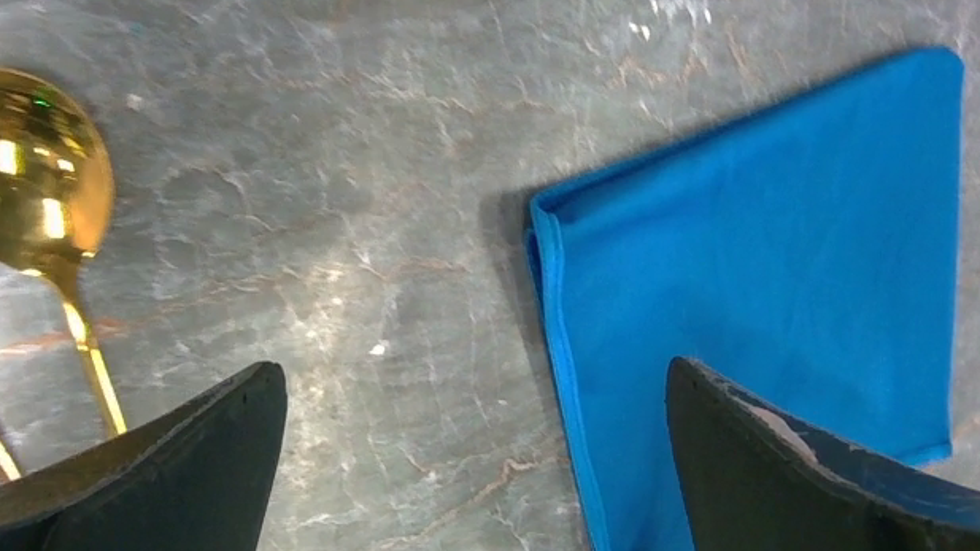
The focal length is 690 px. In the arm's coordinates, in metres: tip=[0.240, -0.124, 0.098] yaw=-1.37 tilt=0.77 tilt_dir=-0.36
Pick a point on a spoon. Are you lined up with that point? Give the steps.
Spoon: at (5, 140)
Spot straight below the gripper: (348, 286)
Offset right in the image ≈ -0.085 m
Offset up in the image ≈ 0.050 m
Image right, in the arm's axes = (cos(yaw), sin(yaw)) = (cos(-1.37), sin(-1.37)) = (0.199, -0.980)
Image up, in the arm's axes = (-sin(yaw), cos(yaw)) = (0.980, 0.199)
Move = offset right * image right + offset up * image up = -0.085 * (0.199, -0.980) + 0.050 * (0.980, 0.199) = (0.032, 0.093) m
Target = tip + move = (0.240, -0.124) + (0.032, 0.093) = (0.272, -0.031) m
Distance to move = sqrt(0.032^2 + 0.093^2) = 0.098 m
Lined up (within 0.02 m)? 0.098 >= 0.02, so no
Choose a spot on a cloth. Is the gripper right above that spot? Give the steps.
Cloth: at (748, 251)
Spot straight below the gripper: (348, 286)
Offset right in the image ≈ 0.178 m
Offset up in the image ≈ -0.005 m (measured parallel to the ground, though from here the point appears above the landing spot)
Image right, in the arm's axes = (cos(yaw), sin(yaw)) = (cos(-1.37), sin(-1.37)) = (0.199, -0.980)
Image up, in the arm's axes = (-sin(yaw), cos(yaw)) = (0.980, 0.199)
Move = offset right * image right + offset up * image up = 0.178 * (0.199, -0.980) + (-0.005) * (0.980, 0.199) = (0.031, -0.175) m
Target = tip + move = (0.240, -0.124) + (0.031, -0.175) = (0.271, -0.299) m
Distance to move = sqrt(0.031^2 + (-0.175)^2) = 0.178 m
Lined up (within 0.02 m)? 0.178 >= 0.02, so no
